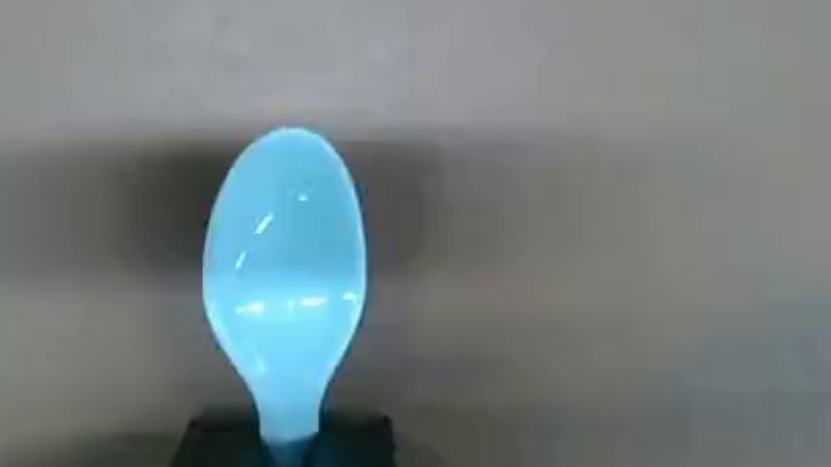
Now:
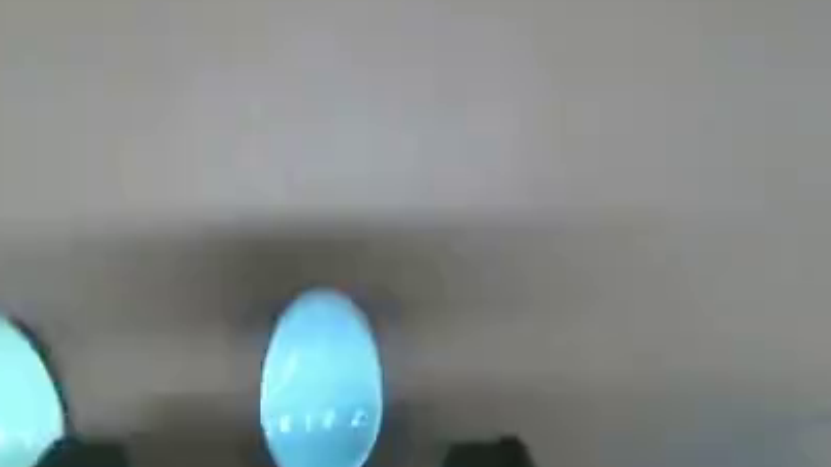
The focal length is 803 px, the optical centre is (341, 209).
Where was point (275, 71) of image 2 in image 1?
out of view
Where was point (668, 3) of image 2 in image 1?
out of view
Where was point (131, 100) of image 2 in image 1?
out of view
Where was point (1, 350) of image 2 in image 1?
out of view
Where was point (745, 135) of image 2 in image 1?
out of view
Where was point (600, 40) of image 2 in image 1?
out of view
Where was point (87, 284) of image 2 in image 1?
out of view
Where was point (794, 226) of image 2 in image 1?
out of view
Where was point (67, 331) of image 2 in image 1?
out of view
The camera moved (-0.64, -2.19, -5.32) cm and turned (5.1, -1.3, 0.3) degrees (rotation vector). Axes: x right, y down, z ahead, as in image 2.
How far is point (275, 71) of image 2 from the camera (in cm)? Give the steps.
In image 1: out of view, so can't triangulate
Estimated depth ~ 21.9 cm
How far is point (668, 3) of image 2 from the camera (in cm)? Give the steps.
In image 1: out of view, so can't triangulate
Estimated depth ~ 22.1 cm
